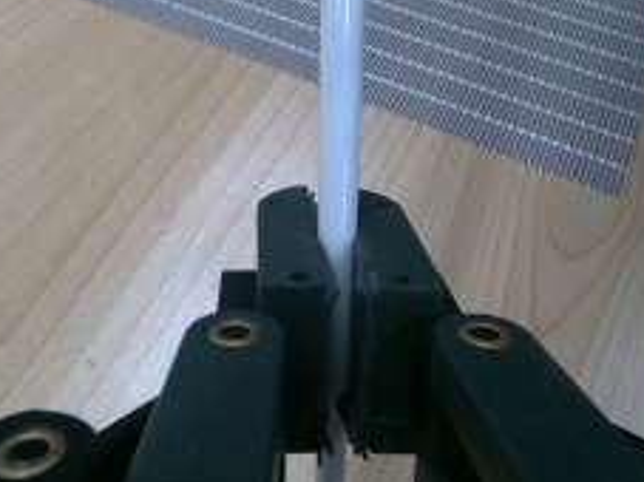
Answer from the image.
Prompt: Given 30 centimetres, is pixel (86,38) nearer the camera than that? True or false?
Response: True

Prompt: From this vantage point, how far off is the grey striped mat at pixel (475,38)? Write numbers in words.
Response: Twenty-three centimetres

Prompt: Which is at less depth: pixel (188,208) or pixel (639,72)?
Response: Pixel (188,208)

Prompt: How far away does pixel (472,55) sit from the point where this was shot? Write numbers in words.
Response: Twenty-three centimetres

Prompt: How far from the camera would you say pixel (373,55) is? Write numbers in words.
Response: Twenty-three centimetres

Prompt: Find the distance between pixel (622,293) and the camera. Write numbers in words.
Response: Eighteen centimetres

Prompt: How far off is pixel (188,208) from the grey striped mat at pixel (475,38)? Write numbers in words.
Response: Thirteen centimetres

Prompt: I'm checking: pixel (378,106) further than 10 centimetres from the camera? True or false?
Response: True

